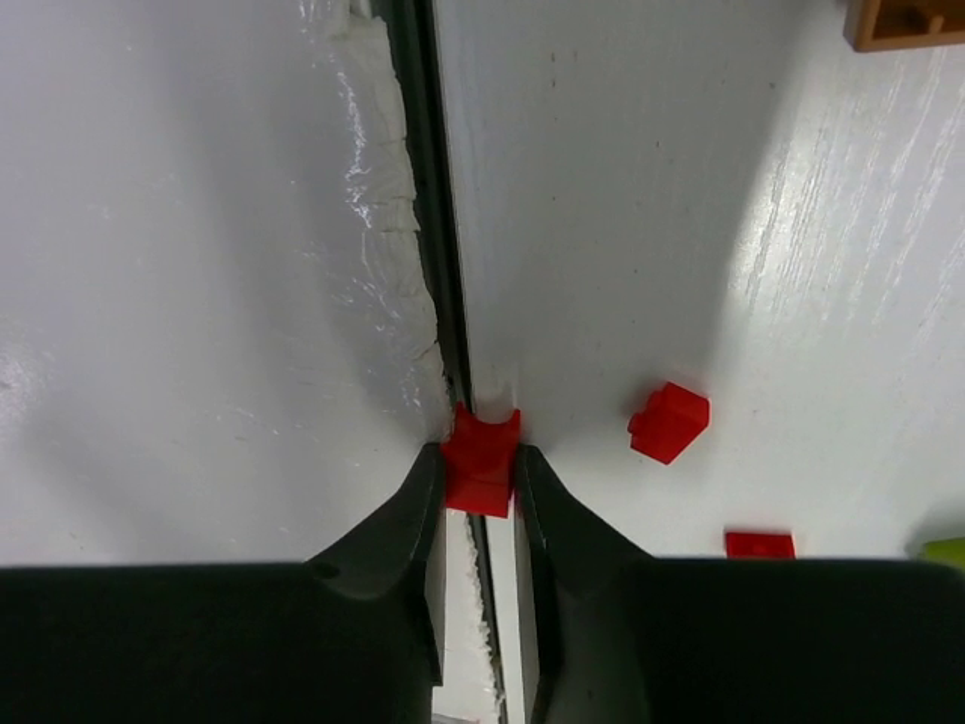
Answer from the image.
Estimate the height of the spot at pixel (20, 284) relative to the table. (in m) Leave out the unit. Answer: 0.000
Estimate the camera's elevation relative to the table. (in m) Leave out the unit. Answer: 0.095
